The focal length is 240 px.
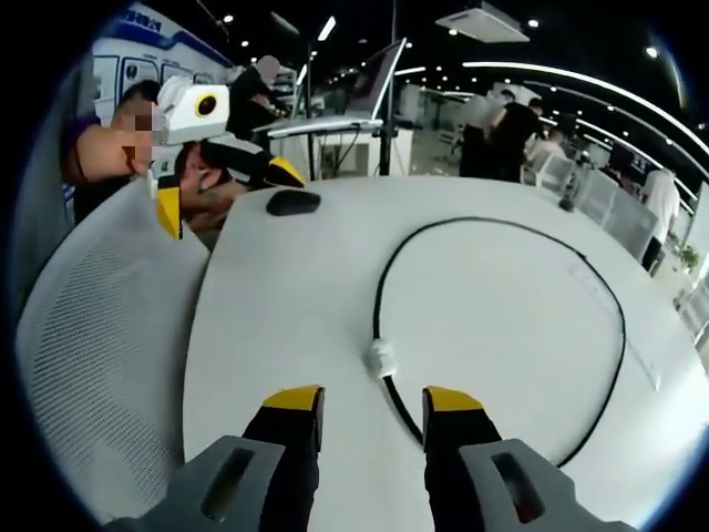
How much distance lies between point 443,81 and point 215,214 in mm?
5404

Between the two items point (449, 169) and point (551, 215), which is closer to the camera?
point (551, 215)

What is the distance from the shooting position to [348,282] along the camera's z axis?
0.268 m

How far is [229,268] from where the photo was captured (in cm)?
27.6

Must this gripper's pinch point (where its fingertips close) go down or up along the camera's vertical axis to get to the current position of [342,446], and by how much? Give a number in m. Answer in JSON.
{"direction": "down", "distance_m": 0.059}

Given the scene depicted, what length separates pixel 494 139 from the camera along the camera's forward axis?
6.855 feet

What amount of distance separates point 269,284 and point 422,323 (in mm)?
175

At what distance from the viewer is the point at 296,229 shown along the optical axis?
13.86 inches

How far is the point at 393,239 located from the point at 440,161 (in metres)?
4.216

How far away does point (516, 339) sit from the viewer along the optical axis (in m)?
0.209

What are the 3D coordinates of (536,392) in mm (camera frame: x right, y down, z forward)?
(164, 111, 159)

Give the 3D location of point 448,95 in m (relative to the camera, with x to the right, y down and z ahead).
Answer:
(1.802, -3.918, 3.757)

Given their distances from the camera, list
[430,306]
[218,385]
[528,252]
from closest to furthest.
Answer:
[218,385] → [430,306] → [528,252]

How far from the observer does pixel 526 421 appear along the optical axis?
0.139 metres

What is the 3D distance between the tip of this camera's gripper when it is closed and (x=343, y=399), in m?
0.056

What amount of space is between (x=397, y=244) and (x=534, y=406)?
26.9 centimetres

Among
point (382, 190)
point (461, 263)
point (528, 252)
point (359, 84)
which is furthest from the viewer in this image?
point (359, 84)

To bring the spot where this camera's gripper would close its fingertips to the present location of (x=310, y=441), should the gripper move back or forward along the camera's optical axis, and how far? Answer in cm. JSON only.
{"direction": "back", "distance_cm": 6.0}

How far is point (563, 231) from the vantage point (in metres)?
0.445

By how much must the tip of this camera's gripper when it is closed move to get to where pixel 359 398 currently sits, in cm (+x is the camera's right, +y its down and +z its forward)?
(-0.8, 3.4, 4.1)

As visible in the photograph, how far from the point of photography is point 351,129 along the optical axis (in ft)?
1.519

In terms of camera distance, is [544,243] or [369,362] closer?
[369,362]

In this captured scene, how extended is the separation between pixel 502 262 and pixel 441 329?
7.08 inches

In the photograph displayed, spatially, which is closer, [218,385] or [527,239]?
[218,385]

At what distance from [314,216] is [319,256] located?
117 mm

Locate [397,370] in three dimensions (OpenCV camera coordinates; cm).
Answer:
(2.7, 8.0, 18.6)

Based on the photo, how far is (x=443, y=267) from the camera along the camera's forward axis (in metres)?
0.295
